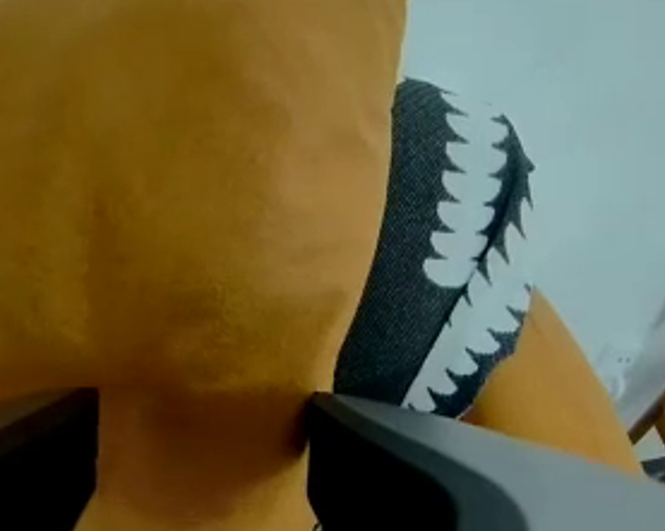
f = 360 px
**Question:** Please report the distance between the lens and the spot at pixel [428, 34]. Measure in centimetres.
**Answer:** 23.0 cm

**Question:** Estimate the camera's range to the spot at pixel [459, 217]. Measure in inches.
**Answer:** 9.1 in

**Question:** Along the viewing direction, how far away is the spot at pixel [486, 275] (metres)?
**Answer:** 0.239 m

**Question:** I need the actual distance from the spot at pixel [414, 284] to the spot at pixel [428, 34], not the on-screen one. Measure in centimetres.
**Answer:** 16.7 cm

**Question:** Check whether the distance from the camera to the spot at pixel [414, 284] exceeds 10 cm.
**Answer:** Yes

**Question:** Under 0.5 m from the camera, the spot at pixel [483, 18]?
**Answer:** Yes

